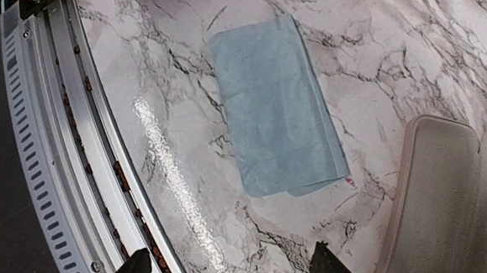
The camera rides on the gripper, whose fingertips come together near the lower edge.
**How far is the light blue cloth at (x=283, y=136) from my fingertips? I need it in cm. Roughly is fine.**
13 cm

